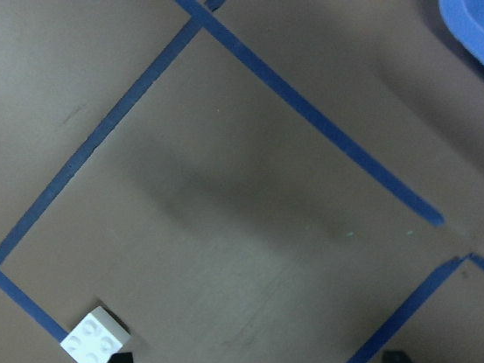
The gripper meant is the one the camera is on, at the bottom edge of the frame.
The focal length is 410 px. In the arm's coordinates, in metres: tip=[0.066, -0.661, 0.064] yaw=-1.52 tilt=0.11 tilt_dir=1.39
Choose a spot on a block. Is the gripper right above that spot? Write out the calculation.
Block: at (98, 337)
Spot straight below the gripper: (264, 295)
Offset right in the image ~ -0.104 m
Offset up in the image ~ -0.028 m
Image right, in the arm's axes = (cos(yaw), sin(yaw)) = (cos(-1.52), sin(-1.52)) = (0.051, -0.999)
Image up, in the arm's axes = (-sin(yaw), cos(yaw)) = (0.999, 0.051)
Move = offset right * image right + offset up * image up = -0.104 * (0.051, -0.999) + (-0.028) * (0.999, 0.051) = (-0.033, 0.102) m
Target = tip + move = (0.066, -0.661) + (-0.033, 0.102) = (0.033, -0.559) m
Length of the move = sqrt((-0.033)**2 + 0.102**2) = 0.107 m
Lined up (within 0.02 m)? 0.107 >= 0.02, so no
